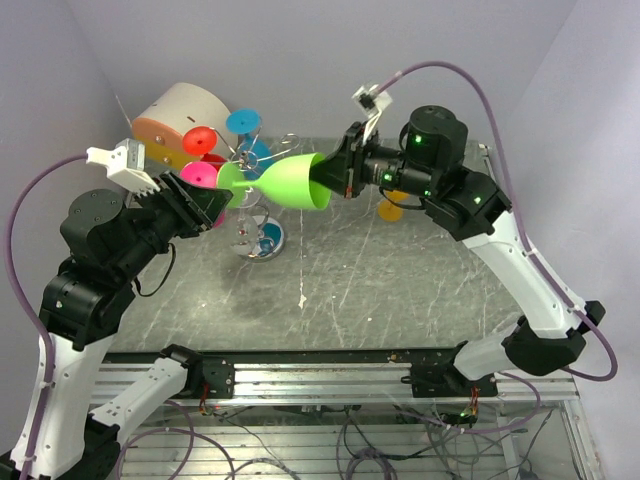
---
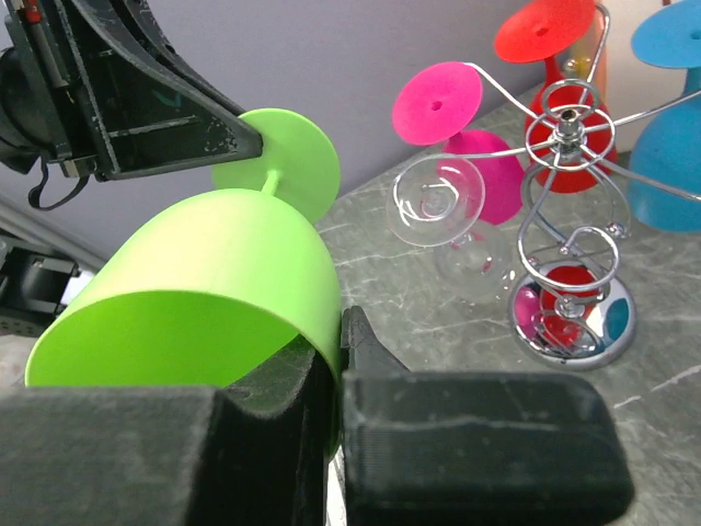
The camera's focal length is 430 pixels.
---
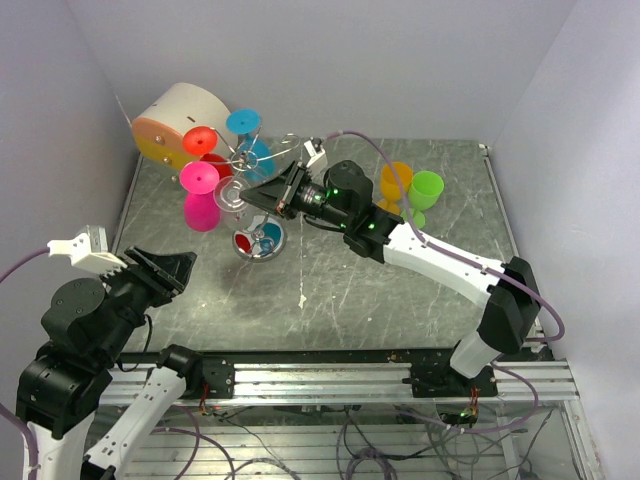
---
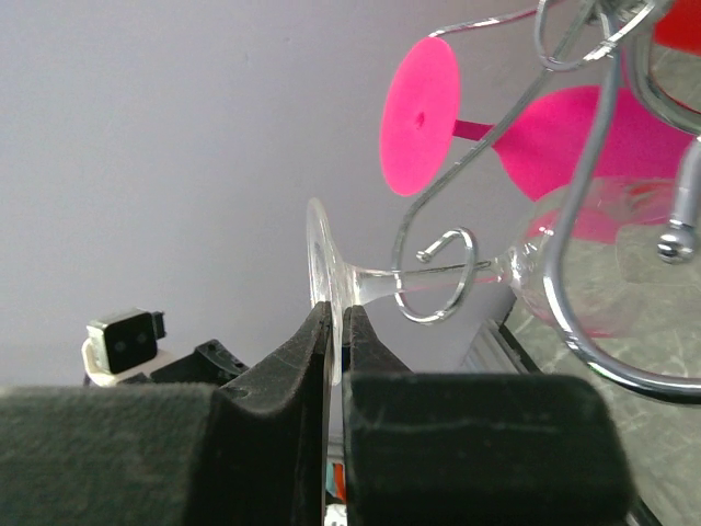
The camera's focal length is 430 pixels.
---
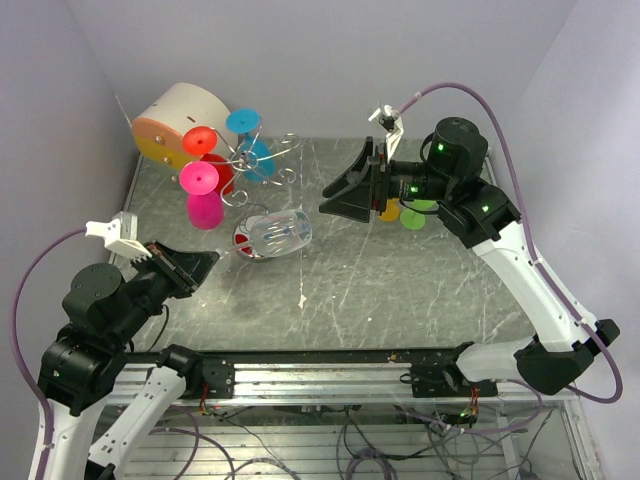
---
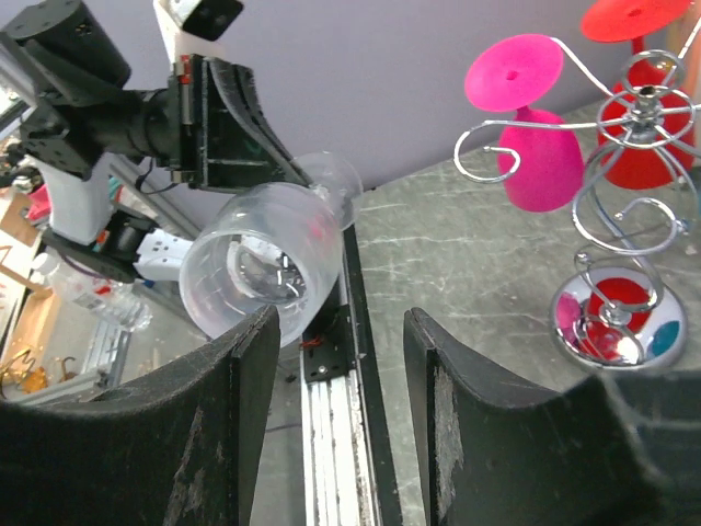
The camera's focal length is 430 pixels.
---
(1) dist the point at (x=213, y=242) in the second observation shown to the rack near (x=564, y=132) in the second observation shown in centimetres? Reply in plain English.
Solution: Around 26.0 centimetres.
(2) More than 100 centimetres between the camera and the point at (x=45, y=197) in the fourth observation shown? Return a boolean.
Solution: False
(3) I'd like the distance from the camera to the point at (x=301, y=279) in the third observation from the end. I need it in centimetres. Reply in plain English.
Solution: 62.4 centimetres from the camera.
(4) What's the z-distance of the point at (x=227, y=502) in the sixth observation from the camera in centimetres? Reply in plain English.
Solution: It's roughly 8.7 centimetres from the lens.
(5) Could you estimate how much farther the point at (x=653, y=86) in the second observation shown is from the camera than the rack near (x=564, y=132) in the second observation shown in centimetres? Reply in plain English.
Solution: Something like 17.4 centimetres.
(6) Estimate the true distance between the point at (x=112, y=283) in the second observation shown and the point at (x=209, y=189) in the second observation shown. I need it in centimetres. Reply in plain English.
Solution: ~68.3 centimetres
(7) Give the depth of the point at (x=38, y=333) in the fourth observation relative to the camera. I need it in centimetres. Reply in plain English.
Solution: Maybe 59.6 centimetres.
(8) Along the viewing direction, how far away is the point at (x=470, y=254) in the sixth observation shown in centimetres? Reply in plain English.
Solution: Somewhere near 66.0 centimetres.
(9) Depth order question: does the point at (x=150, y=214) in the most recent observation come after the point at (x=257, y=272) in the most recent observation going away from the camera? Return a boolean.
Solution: True
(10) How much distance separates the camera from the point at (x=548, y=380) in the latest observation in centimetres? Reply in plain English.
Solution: It's 51.9 centimetres away.
